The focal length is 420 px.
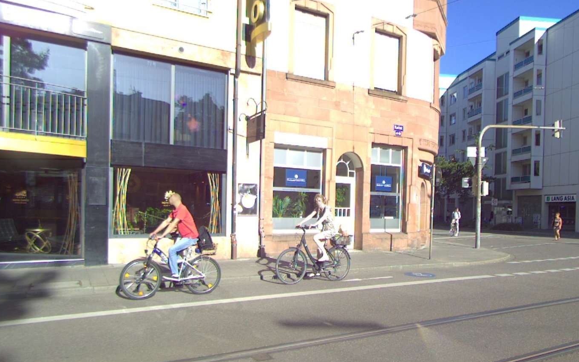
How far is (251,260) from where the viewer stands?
10523 mm

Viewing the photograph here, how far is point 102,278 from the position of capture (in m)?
7.87

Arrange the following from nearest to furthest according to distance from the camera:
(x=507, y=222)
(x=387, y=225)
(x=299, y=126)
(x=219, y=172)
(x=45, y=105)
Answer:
1. (x=45, y=105)
2. (x=219, y=172)
3. (x=299, y=126)
4. (x=387, y=225)
5. (x=507, y=222)

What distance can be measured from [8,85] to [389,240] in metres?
11.2

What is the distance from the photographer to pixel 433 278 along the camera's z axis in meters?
8.74

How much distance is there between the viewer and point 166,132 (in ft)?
36.1

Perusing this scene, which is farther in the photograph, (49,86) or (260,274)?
(49,86)

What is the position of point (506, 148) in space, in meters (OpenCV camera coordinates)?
(22.39, -3.19, 42.89)

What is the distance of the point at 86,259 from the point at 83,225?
729mm

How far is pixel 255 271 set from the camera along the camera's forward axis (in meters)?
9.01

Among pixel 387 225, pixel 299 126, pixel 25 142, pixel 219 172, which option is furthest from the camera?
pixel 387 225

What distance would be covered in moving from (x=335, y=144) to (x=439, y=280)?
18.7ft

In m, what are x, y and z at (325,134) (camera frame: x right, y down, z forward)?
(1.12, -1.36, 12.93)

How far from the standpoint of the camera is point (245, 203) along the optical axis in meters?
11.5

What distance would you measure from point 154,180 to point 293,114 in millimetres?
5299

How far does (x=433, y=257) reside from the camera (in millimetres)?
12005

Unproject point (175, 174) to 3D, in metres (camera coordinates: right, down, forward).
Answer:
(-3.90, -0.21, 14.52)

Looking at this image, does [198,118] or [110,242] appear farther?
[198,118]

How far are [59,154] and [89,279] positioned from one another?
376 cm

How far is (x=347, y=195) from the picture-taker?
546 inches

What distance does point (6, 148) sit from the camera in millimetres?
9412

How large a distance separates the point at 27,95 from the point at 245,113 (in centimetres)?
499

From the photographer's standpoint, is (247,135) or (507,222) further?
(507,222)
